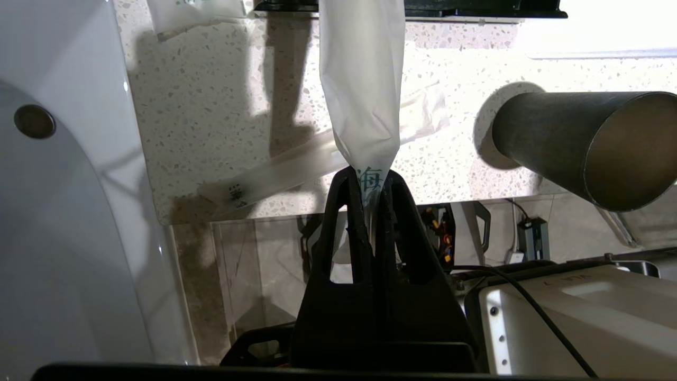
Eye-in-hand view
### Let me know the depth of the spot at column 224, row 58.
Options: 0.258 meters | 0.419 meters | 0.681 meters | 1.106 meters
0.258 meters

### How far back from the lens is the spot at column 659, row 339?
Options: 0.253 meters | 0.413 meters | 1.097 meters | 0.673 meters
0.253 meters

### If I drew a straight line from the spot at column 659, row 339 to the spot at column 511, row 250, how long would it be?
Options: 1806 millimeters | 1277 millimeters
1277 millimeters

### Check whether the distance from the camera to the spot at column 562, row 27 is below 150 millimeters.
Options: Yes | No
No

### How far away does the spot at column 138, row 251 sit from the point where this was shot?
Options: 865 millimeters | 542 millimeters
542 millimeters

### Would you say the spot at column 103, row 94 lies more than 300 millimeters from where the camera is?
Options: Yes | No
Yes

